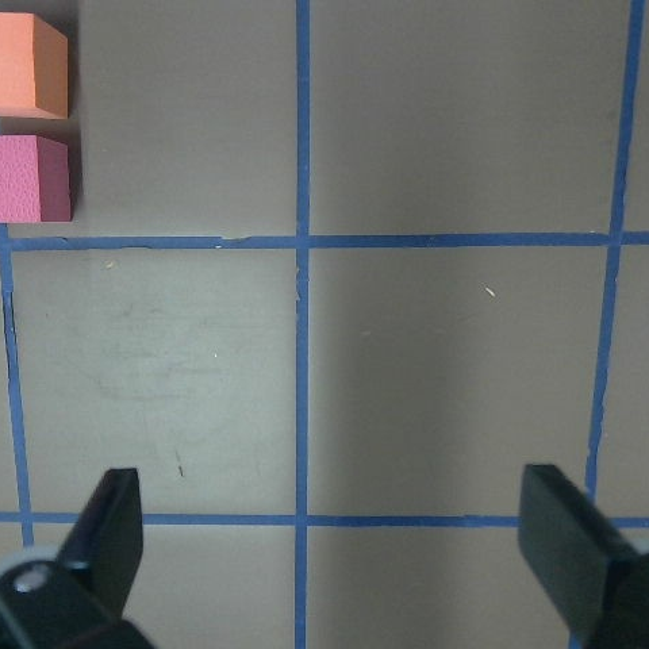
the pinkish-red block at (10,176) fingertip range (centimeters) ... 37
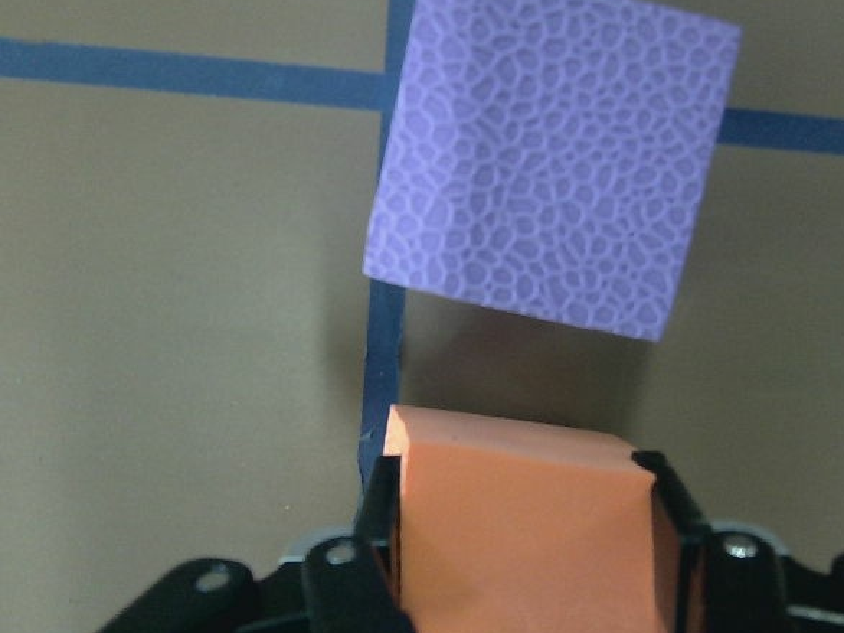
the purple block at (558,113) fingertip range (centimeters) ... 9
